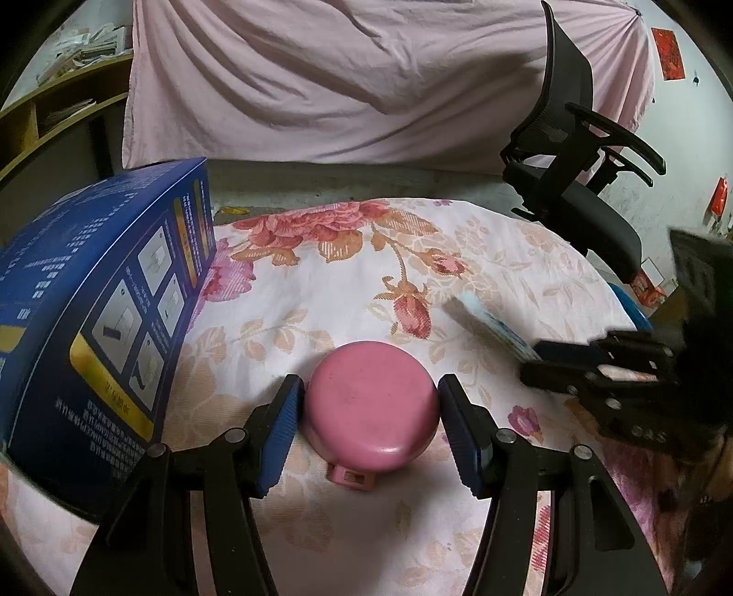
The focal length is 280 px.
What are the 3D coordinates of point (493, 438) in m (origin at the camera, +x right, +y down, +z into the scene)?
(0.037, 0.038, 0.071)

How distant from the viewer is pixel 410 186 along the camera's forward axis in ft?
3.352

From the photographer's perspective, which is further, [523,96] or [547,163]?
[547,163]

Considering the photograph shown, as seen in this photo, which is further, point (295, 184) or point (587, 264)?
point (295, 184)

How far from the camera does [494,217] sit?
27.1 cm

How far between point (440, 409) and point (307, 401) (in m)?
0.053

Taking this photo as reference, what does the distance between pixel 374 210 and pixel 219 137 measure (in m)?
0.800

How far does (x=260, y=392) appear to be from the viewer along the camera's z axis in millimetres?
113

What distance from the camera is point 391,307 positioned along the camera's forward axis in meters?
0.163

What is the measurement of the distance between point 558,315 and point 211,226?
0.946ft

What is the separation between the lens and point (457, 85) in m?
0.652

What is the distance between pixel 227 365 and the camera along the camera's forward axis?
0.119 metres

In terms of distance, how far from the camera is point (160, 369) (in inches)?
3.74

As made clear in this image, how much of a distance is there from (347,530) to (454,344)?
114mm

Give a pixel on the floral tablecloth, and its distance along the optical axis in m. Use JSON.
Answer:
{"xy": [330, 294], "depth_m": 0.159}

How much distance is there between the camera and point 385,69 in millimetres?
609

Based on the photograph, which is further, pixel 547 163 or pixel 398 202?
pixel 547 163

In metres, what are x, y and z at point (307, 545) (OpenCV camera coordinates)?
(-0.022, 0.086, 0.074)
